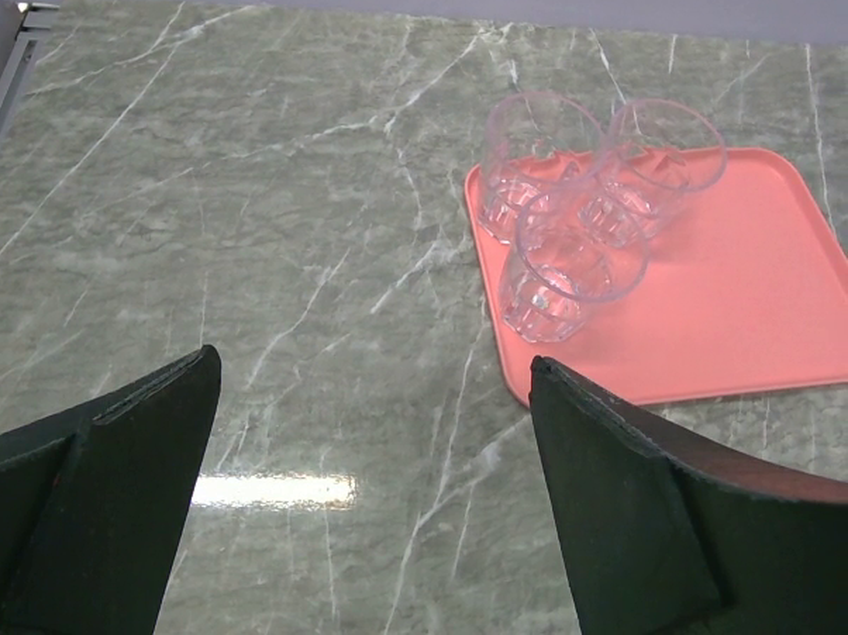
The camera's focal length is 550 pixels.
Is the tray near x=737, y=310 within a radius of 20 centimetres around the gripper fingertips? Yes or no?
Answer: No
